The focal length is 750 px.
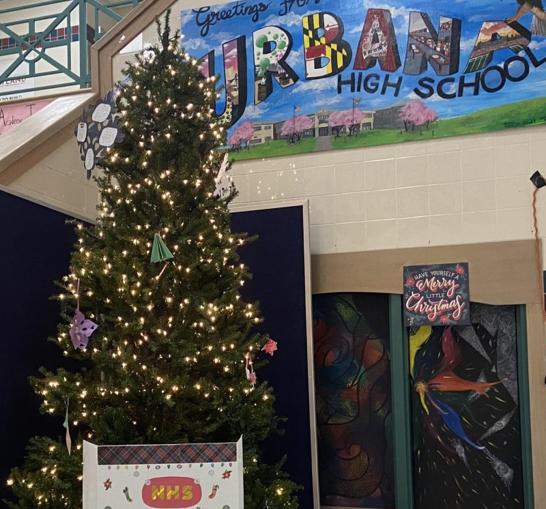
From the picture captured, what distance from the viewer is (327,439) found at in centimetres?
442

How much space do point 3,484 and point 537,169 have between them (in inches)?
127

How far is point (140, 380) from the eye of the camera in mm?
3389

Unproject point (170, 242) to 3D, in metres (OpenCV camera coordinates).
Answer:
(-0.48, -0.05, 3.54)

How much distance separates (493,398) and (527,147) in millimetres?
1399

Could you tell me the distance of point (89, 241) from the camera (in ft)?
12.5

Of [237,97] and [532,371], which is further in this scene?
[237,97]

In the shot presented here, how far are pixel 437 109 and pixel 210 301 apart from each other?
5.93 feet

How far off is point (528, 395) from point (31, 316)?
2689mm

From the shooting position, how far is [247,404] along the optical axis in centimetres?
354

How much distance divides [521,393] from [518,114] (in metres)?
1.54

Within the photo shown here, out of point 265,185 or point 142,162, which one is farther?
point 265,185

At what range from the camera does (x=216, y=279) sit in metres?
3.69

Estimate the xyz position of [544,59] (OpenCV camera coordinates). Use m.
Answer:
(1.48, -1.06, 4.17)

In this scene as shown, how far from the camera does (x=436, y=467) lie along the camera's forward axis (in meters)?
4.21

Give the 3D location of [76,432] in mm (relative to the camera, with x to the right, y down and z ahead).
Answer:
(-1067, 967, 4042)

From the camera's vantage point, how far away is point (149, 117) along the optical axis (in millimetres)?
3722

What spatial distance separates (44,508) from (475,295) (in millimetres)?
2475

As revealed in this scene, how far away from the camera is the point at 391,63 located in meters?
4.47

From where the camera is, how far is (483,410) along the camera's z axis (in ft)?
13.6
